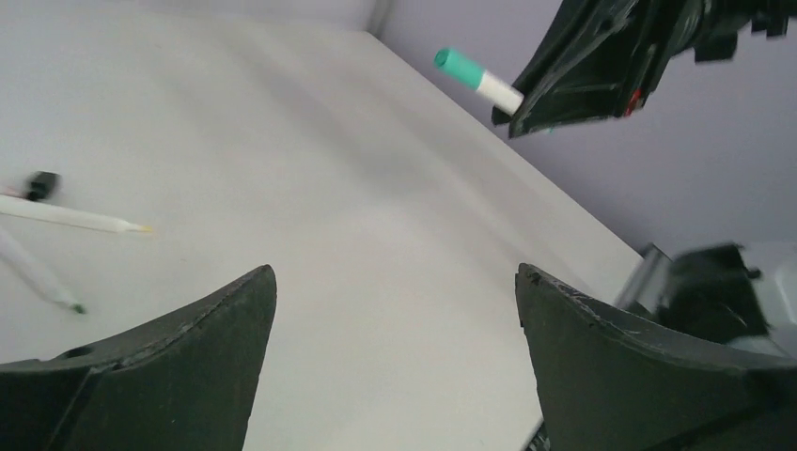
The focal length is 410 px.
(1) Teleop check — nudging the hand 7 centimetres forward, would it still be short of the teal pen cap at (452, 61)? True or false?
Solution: True.
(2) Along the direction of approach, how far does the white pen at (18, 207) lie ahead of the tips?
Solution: Around 11.0 centimetres.
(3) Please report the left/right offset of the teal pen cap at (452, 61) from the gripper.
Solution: 2.9 centimetres right.
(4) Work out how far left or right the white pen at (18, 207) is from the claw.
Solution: 26.8 centimetres left.
